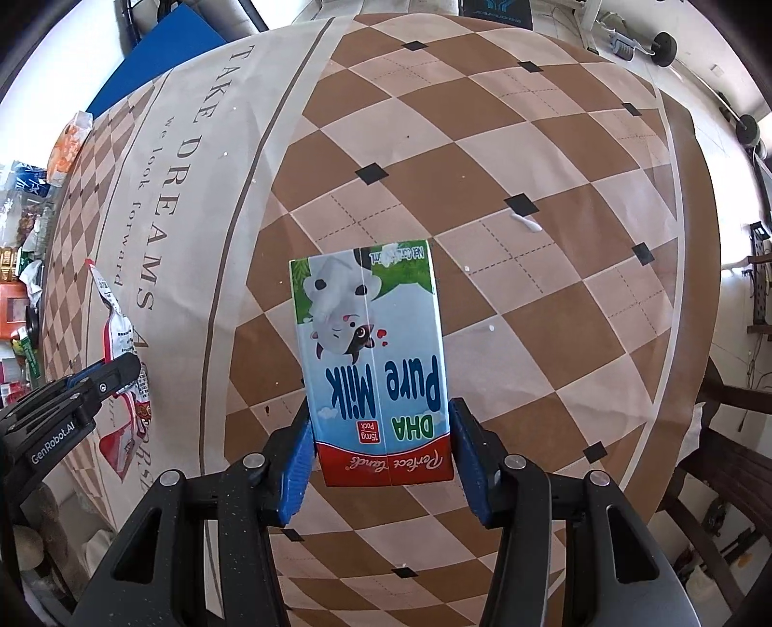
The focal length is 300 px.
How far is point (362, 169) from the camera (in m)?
0.160
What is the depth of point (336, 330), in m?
0.096
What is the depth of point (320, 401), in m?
0.098
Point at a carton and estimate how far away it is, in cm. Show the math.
Position in the image: (365, 306)
Edge pixels: (303, 375), (443, 358)
Span in the image = sqrt((443 - 303)**2 + (375 - 358)**2) = 141 px
True span ~ 4.7 cm
Distance from the camera = focal length * true span / span in the image = 300 * 4.7 / 141 = 10.0 cm
